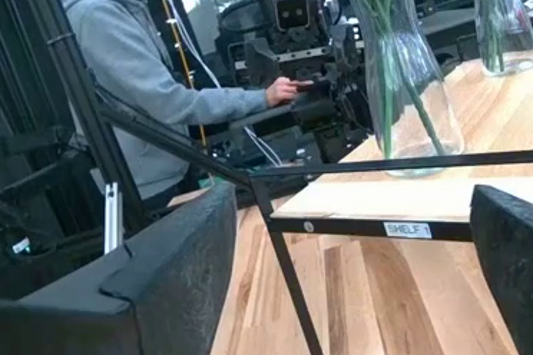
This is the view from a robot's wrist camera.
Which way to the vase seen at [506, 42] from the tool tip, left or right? Right.
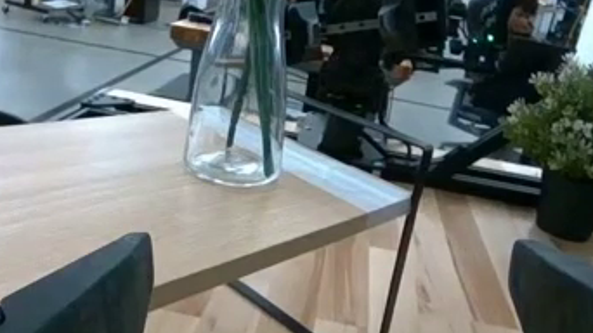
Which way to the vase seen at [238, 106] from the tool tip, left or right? Left.
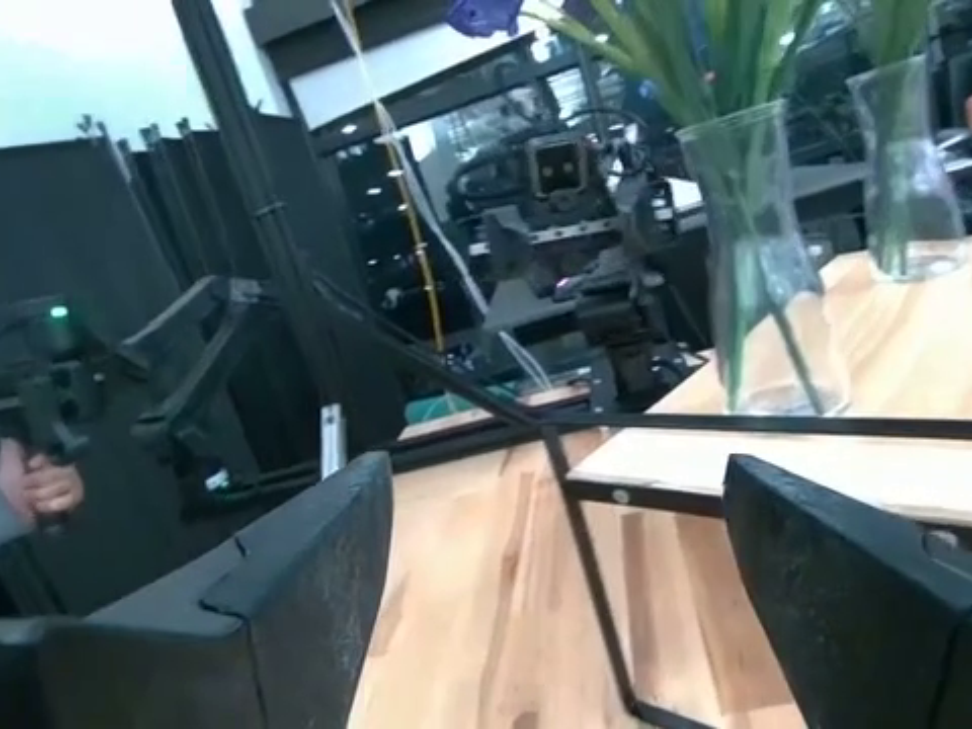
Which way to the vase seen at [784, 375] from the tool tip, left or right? Right.
